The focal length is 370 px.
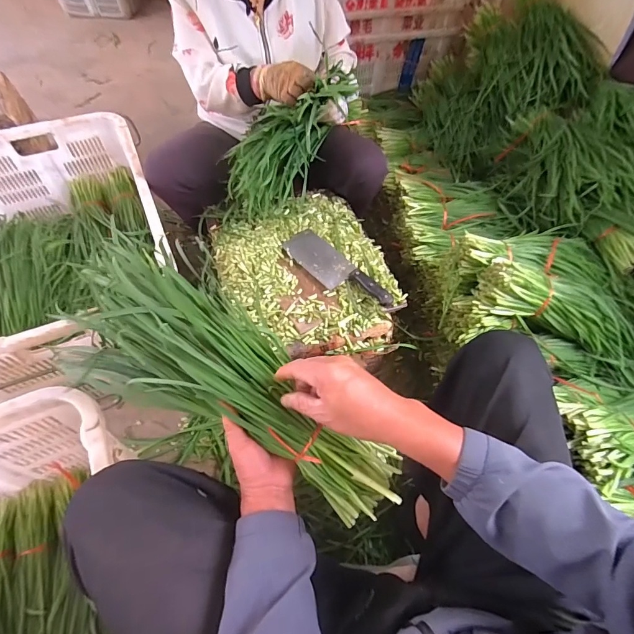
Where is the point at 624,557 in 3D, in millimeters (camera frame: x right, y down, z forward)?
(249, 194, 300)

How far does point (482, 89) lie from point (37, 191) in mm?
1417

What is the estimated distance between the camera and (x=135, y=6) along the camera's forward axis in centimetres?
201.0

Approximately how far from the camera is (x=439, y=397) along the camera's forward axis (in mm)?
547

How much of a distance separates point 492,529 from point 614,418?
44.2 cm

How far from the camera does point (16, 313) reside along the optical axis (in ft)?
2.957

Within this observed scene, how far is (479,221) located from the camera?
3.326 feet

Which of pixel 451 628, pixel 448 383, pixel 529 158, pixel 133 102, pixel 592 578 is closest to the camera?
pixel 592 578

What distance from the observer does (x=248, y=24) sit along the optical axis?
843 mm

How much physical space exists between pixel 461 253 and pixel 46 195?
117.1 centimetres

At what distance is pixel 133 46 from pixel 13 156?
4.359ft

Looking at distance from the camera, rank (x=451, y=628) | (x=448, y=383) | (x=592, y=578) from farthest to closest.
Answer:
1. (x=448, y=383)
2. (x=451, y=628)
3. (x=592, y=578)

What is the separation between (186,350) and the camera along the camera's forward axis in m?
0.433

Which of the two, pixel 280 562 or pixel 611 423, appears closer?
pixel 280 562

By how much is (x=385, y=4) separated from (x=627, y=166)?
0.939 metres

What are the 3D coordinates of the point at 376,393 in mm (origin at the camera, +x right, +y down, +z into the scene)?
(63, 80, 394)

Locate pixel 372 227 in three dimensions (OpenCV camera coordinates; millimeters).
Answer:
(195, -315, 1313)

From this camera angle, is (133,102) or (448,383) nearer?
(448,383)

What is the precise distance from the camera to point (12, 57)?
2004 mm

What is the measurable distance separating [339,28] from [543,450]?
102.8 centimetres

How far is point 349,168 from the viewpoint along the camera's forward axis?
929 mm

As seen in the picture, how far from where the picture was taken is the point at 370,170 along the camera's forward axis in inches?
36.65

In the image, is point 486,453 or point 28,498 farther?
point 28,498
